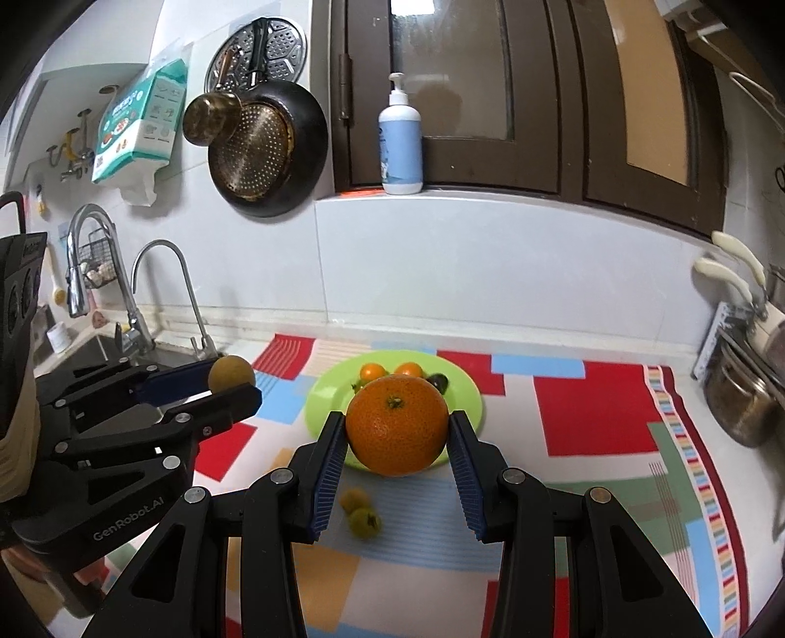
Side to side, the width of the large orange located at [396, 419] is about 3.8 cm.
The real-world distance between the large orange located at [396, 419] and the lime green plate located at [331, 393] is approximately 30.1 cm.
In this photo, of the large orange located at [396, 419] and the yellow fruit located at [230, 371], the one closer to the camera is the large orange.
